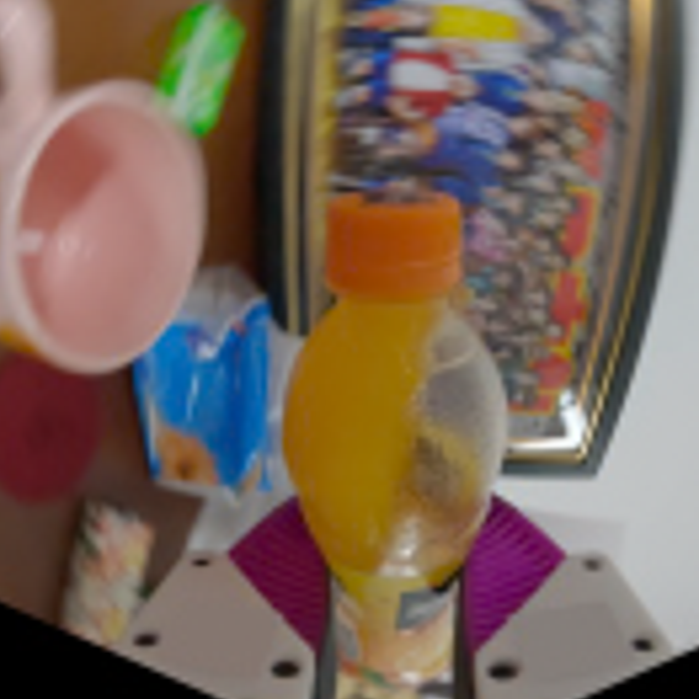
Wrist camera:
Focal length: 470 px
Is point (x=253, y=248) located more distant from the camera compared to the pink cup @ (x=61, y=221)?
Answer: Yep
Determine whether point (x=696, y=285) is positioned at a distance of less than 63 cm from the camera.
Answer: Yep
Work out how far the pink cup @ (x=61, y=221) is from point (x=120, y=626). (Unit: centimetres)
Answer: Roughly 26.5 cm
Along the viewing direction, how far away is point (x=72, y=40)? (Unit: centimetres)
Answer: Roughly 16.4 cm
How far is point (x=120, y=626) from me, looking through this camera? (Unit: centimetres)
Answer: Roughly 25.2 cm
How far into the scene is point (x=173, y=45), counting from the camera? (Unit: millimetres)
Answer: Roughly 233 mm
